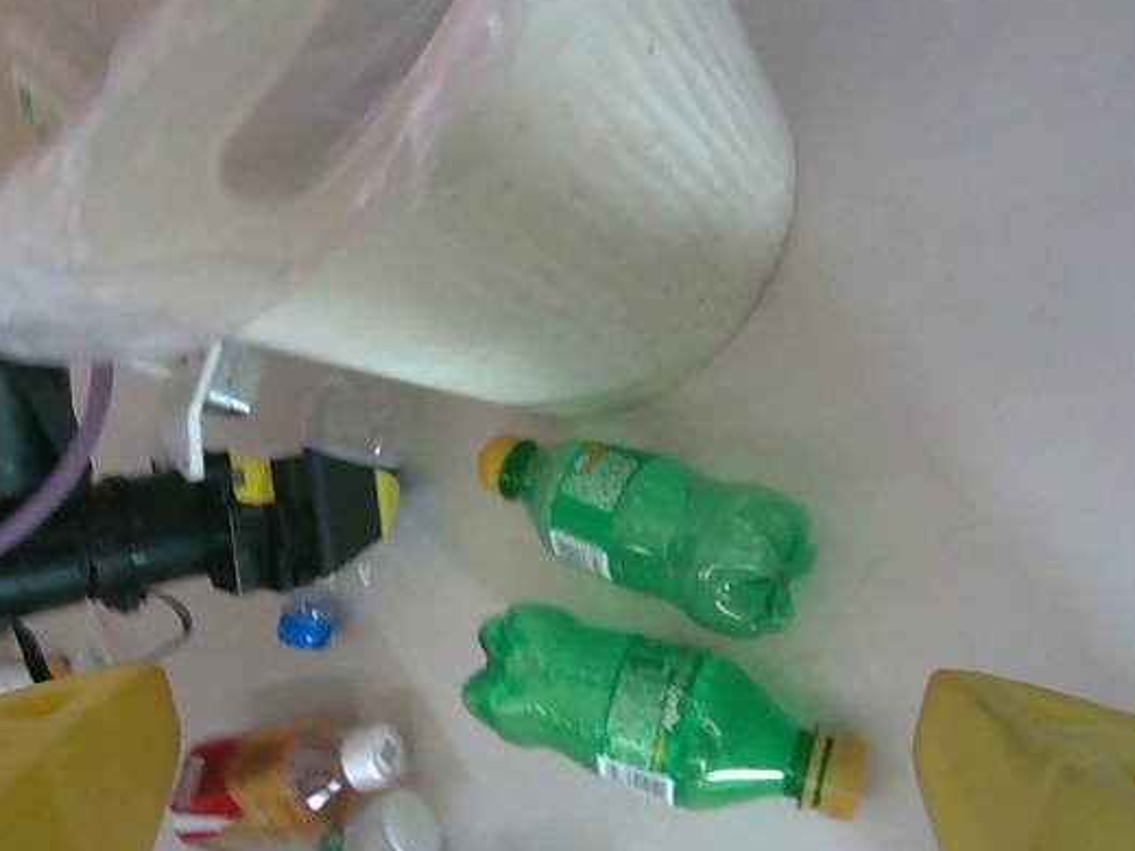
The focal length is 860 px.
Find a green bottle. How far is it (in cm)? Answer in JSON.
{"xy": [662, 718], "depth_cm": 32.7}
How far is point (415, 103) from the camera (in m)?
0.195
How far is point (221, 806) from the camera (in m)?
0.443
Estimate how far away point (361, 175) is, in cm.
20.3
